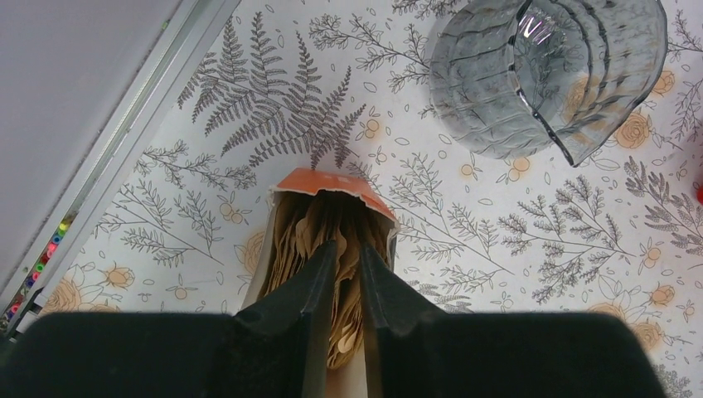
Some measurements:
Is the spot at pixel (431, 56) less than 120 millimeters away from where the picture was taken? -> nope
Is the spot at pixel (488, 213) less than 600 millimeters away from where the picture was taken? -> yep
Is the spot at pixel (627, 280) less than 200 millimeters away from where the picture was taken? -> nope
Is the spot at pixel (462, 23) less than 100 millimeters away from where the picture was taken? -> nope
